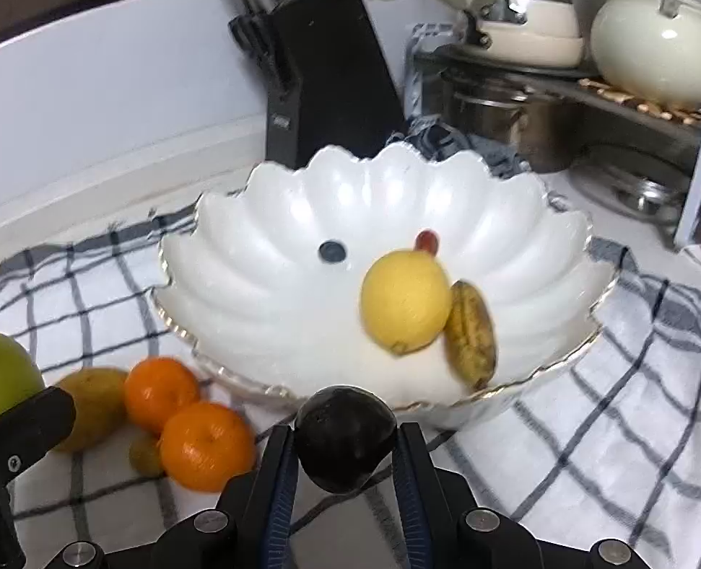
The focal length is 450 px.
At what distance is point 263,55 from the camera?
0.420 meters

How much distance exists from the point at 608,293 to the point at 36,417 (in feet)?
0.886

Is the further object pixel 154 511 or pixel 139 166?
pixel 139 166

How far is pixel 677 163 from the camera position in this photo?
0.453m

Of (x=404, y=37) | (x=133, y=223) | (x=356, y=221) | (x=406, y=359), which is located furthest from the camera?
(x=404, y=37)

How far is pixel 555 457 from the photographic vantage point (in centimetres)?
21.1

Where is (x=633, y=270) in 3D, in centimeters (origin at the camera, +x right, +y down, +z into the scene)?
(22.9, -1.6, 30.9)

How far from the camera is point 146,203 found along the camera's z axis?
494 millimetres

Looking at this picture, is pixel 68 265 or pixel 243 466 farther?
pixel 68 265

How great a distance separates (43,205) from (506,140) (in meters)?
0.554

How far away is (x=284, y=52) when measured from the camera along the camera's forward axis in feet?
1.329

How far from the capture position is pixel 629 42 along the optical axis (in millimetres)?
341

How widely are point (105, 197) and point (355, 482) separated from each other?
49.3 cm

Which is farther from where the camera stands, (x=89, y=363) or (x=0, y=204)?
(x=0, y=204)

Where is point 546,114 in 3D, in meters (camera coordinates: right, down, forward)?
(0.231, -0.205, 0.465)

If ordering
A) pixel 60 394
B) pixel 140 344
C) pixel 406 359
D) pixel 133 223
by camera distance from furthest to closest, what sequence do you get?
1. pixel 133 223
2. pixel 140 344
3. pixel 406 359
4. pixel 60 394

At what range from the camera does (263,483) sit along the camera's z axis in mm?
86

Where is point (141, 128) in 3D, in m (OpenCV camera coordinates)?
(-0.249, -0.193, 0.471)

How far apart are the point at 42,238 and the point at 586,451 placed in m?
0.576

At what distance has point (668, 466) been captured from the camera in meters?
0.193

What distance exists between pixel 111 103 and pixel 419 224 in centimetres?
37.7

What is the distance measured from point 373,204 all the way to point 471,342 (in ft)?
0.608

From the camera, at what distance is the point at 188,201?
1.583 feet
